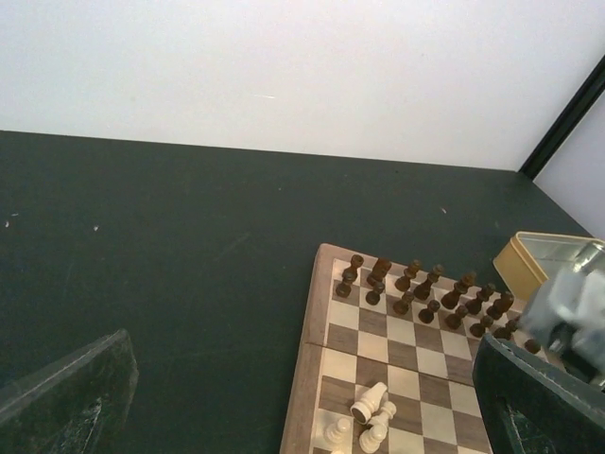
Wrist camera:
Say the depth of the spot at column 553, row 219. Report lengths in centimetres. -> I'd say 70.2 centimetres.
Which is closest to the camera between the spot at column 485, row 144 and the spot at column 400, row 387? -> Going with the spot at column 400, row 387.
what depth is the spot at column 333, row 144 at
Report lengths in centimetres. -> Maybe 69.4 centimetres.
